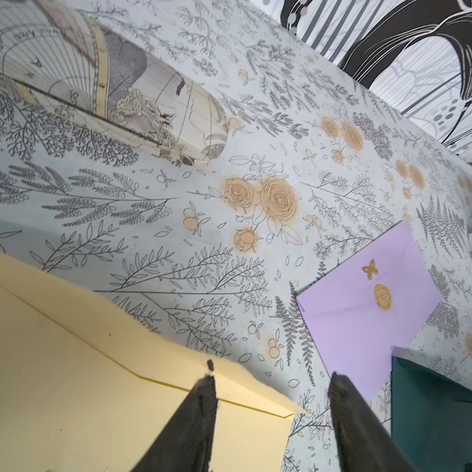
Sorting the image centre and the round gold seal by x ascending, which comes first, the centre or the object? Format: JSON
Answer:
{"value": "the centre"}
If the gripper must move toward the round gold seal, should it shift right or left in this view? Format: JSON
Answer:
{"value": "right"}
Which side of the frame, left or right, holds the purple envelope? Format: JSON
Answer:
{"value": "right"}
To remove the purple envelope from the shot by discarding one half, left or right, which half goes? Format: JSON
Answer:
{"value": "right"}
